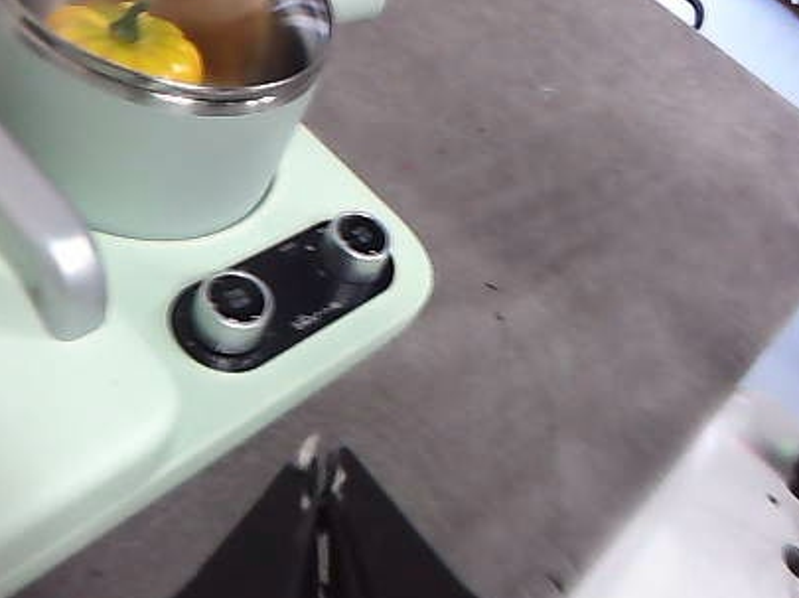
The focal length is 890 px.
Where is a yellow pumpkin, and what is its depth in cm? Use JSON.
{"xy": [143, 42], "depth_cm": 42.0}
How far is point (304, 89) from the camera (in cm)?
39.6
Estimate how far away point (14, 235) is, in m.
0.32
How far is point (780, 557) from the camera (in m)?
0.49
